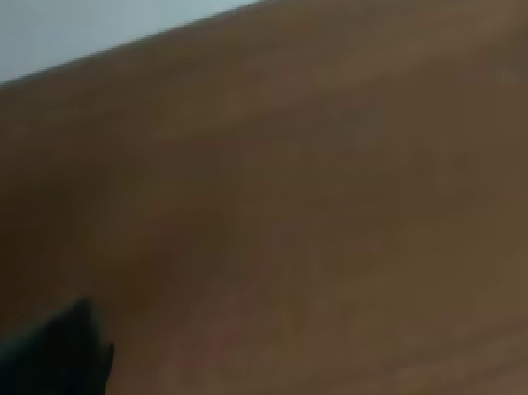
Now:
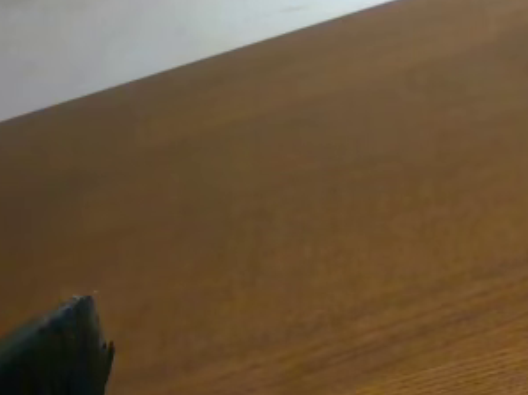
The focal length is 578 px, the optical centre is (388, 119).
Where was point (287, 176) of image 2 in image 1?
[310, 194]
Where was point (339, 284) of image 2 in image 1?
[373, 327]
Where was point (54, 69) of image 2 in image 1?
[41, 35]
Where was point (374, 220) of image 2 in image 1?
[399, 257]
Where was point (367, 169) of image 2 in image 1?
[387, 194]
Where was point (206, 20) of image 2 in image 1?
out of view
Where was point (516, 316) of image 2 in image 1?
out of view
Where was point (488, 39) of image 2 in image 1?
[497, 32]
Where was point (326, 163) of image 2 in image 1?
[346, 183]
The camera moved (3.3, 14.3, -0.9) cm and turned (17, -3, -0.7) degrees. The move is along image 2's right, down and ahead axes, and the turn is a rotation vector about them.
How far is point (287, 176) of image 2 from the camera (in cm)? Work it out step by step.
Same point in image 1: (310, 194)
Lens distortion: small
Without the rotation = (310, 194) rotated by (-17, 3, 0.7) degrees = (333, 379)
Shift in y = 379 − 176 = 203 px
Pixels from centre = 379 − 119 = 260 px
Depth = (focal length × move down − pixels from centre × move ahead) ÷ shift = (578 × 14.3 − 260 × (-0.9)) ÷ 203 = (8265.4 − (-234)) ÷ 203 = 8499.4 ÷ 203 = 41.9 cm
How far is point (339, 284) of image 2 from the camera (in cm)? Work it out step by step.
Same point in image 1: (373, 327)
Lens distortion: small
Without the rotation = (373, 327) rotated by (-17, 3, 0.7) degrees = (399, 551)
Shift in y = 551 − 284 = 267 px
Pixels from centre = 551 − 119 = 432 px
Depth = (focal length × move down − pixels from centre × move ahead) ÷ shift = (578 × 14.3 − 432 × (-0.9)) ÷ 267 = (8265.4 − (-388.8)) ÷ 267 = 8654.2 ÷ 267 = 32.4 cm
